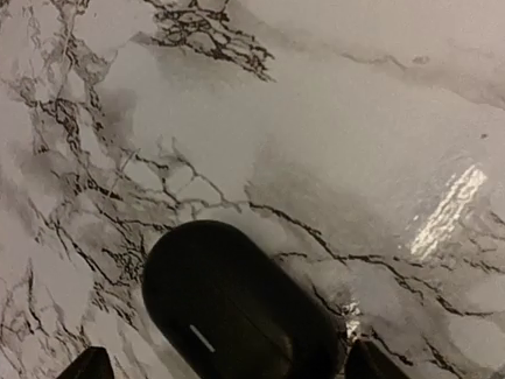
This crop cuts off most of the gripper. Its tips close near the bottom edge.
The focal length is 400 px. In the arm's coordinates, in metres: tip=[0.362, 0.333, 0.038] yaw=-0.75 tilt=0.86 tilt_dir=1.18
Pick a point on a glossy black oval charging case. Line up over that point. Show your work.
Glossy black oval charging case: at (243, 321)
Where the gripper would land: (233, 367)
Offset right in the image ≈ 0.003 m
Offset up in the image ≈ 0.013 m
Image right, in the arm's axes = (cos(yaw), sin(yaw)) = (cos(-0.75), sin(-0.75)) = (0.732, -0.682)
Image up, in the arm's axes = (-sin(yaw), cos(yaw)) = (0.682, 0.732)
Move = offset right × image right + offset up × image up = 0.003 × (0.732, -0.682) + 0.013 × (0.682, 0.732) = (0.011, 0.007) m
Target = tip + move = (0.362, 0.333) + (0.011, 0.007) = (0.373, 0.340) m
Distance to move = √(0.011² + 0.007²) = 0.013 m
Lined up before moving (within 0.02 m)? 0.013 < 0.02, so yes
